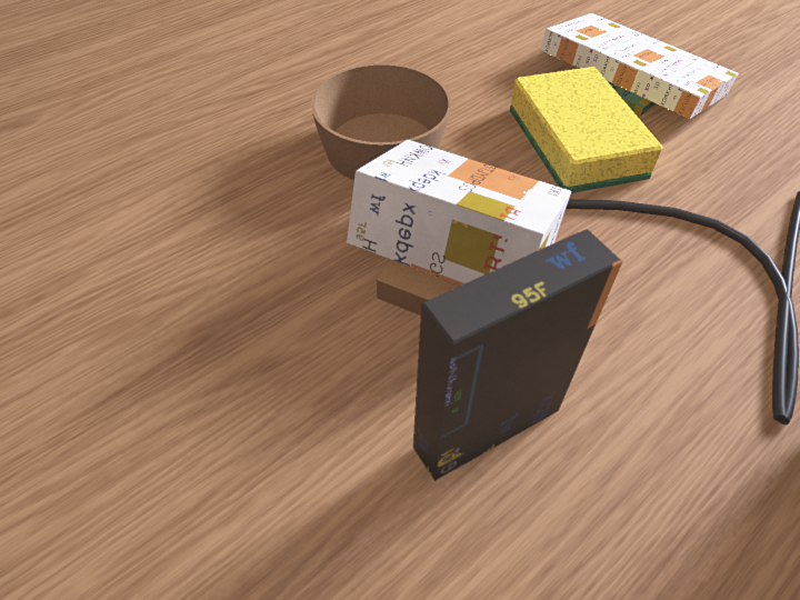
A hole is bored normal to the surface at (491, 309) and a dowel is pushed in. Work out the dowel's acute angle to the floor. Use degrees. 90
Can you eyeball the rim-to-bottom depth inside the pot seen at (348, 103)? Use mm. 38
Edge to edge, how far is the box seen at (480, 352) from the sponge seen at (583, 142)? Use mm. 161
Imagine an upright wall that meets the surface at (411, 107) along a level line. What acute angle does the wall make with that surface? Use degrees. 12
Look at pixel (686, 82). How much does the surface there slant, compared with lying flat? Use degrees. 9
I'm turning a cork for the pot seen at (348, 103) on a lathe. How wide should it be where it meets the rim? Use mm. 95
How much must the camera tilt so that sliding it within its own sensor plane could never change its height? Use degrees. 39
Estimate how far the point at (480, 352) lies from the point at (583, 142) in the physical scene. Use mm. 259
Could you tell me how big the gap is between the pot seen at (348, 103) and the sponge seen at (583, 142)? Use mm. 63
